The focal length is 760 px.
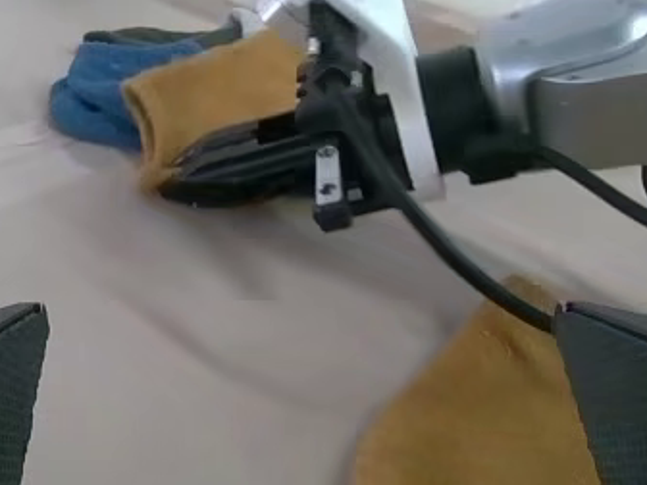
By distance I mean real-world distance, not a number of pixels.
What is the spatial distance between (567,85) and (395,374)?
0.12 m

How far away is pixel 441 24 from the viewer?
647 mm

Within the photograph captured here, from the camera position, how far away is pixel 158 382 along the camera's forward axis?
23.1 centimetres

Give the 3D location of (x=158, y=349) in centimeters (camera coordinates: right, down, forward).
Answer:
(-5.4, 3.6, 24.4)

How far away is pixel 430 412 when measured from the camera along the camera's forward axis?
0.766ft

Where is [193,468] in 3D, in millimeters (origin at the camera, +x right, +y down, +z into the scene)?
(-36, 63, 205)

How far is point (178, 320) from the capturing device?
25.9 centimetres

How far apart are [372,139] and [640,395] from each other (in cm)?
19.7

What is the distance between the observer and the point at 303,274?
300 mm

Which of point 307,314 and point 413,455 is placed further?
point 307,314

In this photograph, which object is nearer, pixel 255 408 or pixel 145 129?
pixel 255 408

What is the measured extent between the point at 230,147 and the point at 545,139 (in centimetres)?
12.5

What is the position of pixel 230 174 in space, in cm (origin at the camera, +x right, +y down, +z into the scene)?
(-3.9, -2.8, 31.7)

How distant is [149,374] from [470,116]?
0.495 ft

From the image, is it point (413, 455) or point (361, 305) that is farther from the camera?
point (361, 305)

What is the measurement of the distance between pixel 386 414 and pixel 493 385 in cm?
4.3

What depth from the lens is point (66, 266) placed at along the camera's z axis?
0.27 meters

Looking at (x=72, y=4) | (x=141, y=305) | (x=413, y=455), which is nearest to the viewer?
(x=413, y=455)

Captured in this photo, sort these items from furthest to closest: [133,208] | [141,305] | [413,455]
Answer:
[133,208] → [141,305] → [413,455]

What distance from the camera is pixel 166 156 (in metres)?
0.34

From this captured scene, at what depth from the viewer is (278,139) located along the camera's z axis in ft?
1.02

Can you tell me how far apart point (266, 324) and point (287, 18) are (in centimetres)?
11.1

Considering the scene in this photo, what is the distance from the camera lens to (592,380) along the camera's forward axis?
9.9cm
